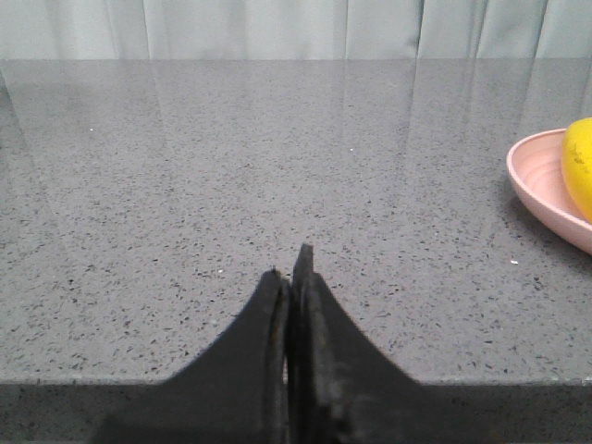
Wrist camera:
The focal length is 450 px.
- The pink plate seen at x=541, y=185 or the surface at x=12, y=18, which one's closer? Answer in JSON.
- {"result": "pink plate seen at x=541, y=185"}
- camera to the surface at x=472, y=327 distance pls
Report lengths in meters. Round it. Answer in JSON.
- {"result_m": 0.20}
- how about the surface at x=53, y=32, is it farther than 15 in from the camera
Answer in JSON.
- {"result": true}
